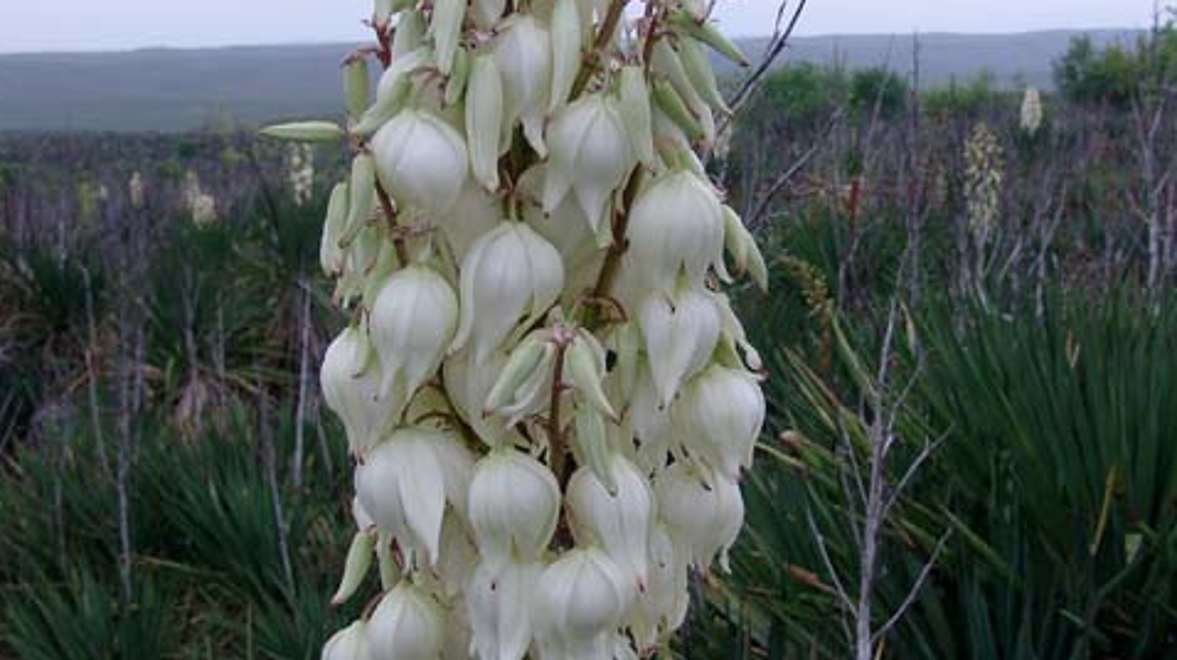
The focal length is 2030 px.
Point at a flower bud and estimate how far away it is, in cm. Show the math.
Position in the image: (587, 158)
Opposite edges: (594, 92), (599, 242)
Size in pixels = sqrt((599 - 594)^2 + (242 - 92)^2) = 150 px
Physical size: about 5.5 cm
Depth = focal length * physical size / size in pixels = 2030 * 5.5 / 150 = 74.4 cm
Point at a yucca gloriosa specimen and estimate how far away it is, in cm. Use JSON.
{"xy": [538, 375], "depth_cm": 73.2}
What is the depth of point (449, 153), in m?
0.736
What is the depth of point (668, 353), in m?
0.760
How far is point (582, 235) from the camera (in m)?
0.780
